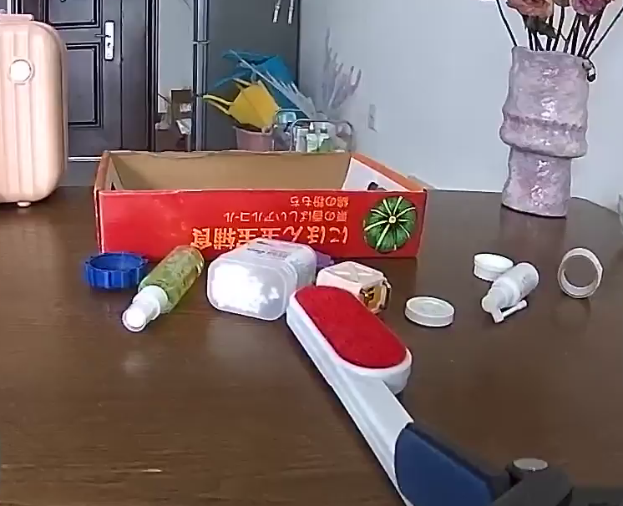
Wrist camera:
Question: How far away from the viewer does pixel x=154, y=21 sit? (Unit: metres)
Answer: About 4.582 metres.

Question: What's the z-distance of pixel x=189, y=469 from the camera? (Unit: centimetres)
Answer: About 29.8 centimetres.

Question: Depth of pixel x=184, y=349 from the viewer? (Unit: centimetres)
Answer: About 42.1 centimetres.

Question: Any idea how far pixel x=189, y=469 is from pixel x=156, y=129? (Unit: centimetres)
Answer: About 471.8 centimetres.

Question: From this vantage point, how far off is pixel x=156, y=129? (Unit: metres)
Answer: About 4.746 metres.

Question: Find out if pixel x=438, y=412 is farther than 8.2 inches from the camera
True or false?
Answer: True.

